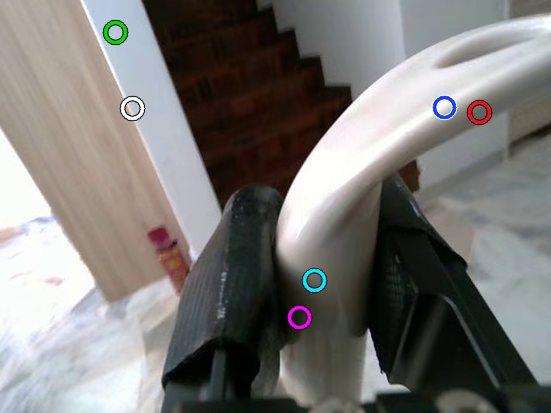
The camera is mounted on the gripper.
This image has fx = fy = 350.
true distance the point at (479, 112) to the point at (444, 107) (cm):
0.7
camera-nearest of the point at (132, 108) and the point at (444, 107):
point at (444, 107)
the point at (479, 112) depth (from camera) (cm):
7.4
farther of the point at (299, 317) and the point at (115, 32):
point at (115, 32)
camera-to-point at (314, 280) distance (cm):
6.4
